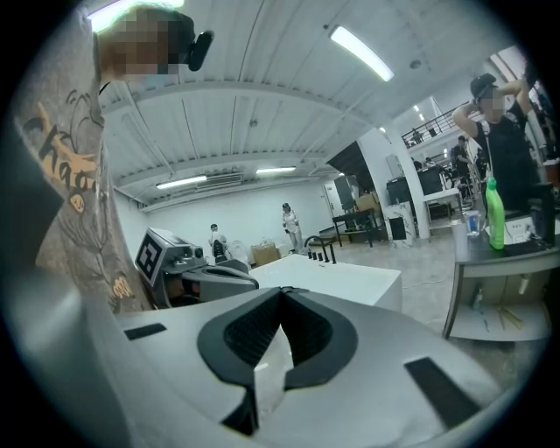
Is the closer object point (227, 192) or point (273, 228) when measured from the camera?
point (227, 192)

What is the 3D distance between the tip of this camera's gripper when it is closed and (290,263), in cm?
156.8

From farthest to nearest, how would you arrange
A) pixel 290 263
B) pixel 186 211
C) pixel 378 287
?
pixel 186 211 > pixel 290 263 > pixel 378 287

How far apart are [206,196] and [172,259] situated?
4100 millimetres

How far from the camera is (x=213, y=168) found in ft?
10.06

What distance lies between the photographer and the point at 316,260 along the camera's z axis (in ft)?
4.67

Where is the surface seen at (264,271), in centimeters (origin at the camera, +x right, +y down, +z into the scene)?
(-19.2, 59.7, 155.6)

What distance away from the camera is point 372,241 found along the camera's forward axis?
116.53 inches

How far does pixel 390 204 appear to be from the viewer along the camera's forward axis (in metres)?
2.87

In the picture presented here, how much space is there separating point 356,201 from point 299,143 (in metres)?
2.12

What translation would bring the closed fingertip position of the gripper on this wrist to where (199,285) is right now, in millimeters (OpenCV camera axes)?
(-106, 35, 53)

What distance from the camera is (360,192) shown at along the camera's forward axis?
12.487 ft

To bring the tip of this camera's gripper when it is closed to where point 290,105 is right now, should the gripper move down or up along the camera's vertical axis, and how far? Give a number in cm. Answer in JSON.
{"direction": "up", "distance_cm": 202.3}

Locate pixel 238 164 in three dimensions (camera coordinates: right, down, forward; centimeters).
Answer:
(-110.6, -153.0, 324.9)

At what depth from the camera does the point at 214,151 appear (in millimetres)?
2474

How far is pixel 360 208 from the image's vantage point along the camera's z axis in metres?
3.14

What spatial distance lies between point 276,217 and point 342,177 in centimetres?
250.6

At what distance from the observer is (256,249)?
11.665 feet

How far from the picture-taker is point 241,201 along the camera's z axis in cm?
417.4

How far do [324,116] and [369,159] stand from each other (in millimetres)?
1648

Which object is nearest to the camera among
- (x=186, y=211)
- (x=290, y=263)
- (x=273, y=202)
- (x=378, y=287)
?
(x=378, y=287)

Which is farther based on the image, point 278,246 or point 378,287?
point 278,246

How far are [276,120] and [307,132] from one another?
88.3 centimetres

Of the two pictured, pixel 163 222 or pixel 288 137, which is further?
pixel 163 222

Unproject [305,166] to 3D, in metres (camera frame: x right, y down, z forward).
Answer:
(0.858, -1.898, 4.234)

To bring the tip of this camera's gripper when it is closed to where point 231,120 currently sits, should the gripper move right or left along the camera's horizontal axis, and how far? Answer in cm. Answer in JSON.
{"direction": "left", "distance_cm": 81.6}

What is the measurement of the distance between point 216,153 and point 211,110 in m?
1.11
